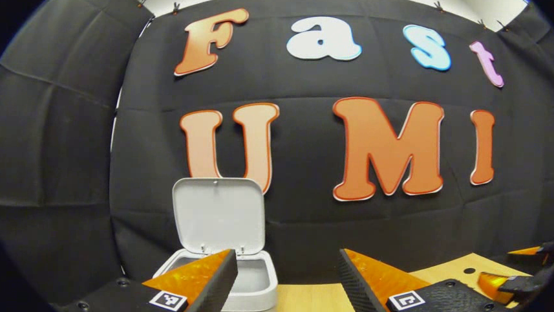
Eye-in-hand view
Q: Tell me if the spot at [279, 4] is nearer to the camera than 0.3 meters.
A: no
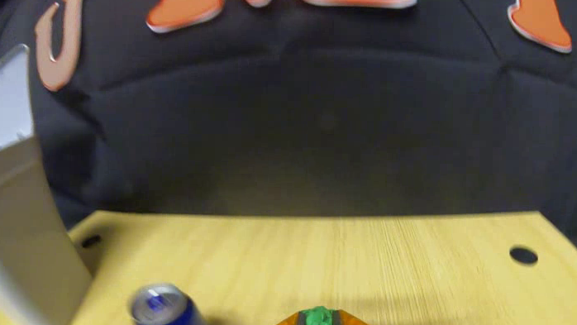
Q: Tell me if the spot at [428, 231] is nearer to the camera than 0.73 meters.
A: yes
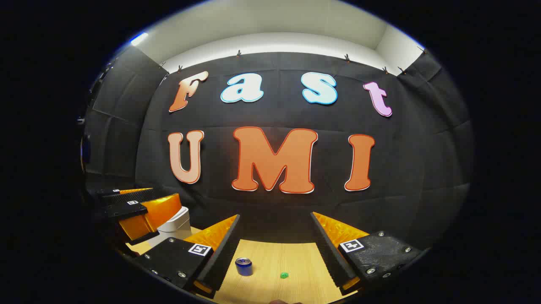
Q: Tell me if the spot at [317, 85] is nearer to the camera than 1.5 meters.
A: yes
